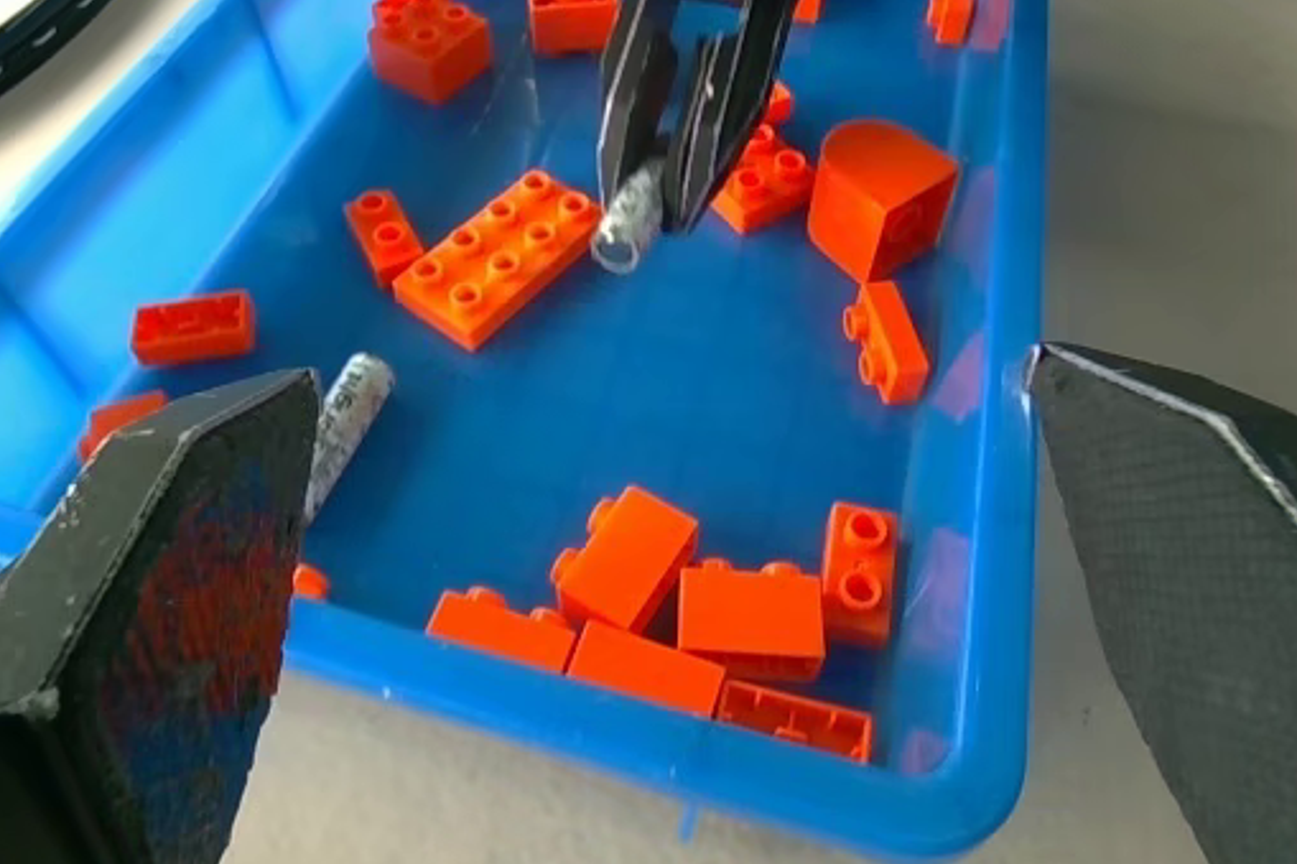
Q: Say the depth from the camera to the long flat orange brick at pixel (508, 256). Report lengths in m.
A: The long flat orange brick at pixel (508, 256) sits about 0.273 m away.
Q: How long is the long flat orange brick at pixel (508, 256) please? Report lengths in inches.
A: around 2.3 in
